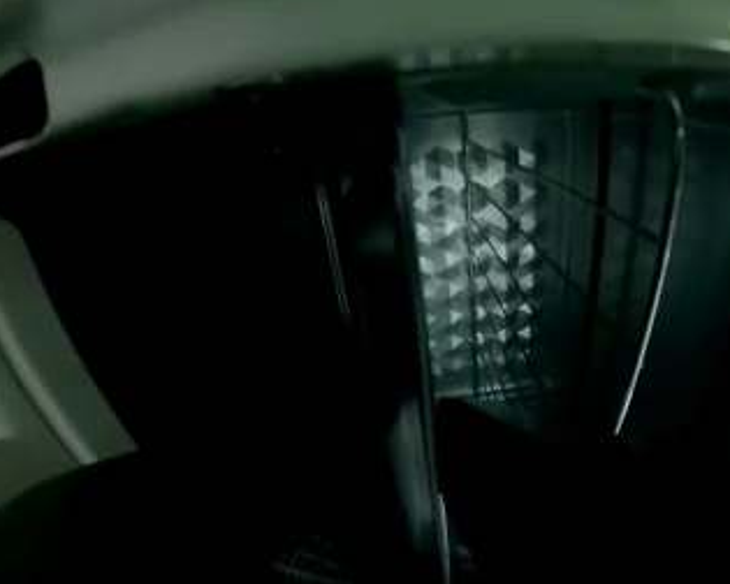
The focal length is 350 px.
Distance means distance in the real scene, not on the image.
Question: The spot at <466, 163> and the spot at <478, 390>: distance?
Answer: around 21.1 cm

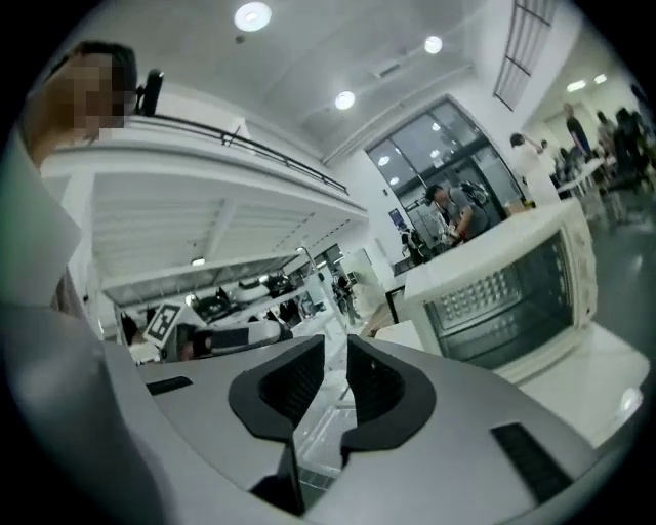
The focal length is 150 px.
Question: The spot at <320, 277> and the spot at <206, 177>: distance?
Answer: around 153.1 cm

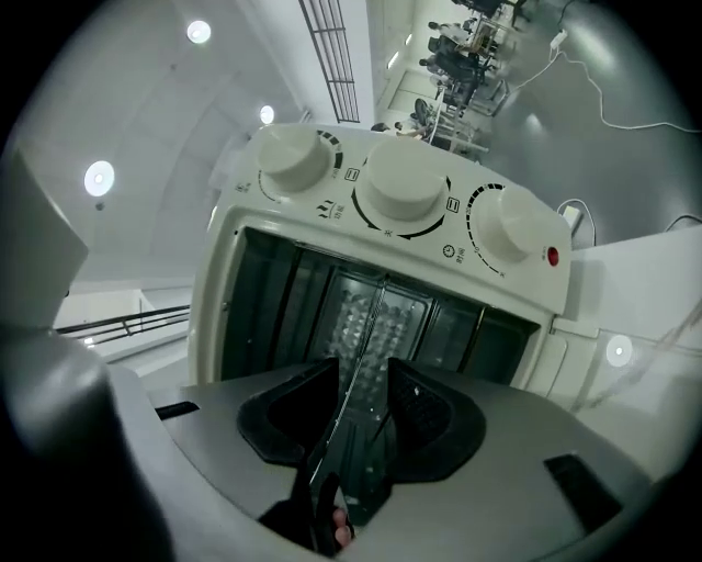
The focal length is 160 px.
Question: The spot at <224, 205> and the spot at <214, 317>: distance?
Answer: around 7.5 cm

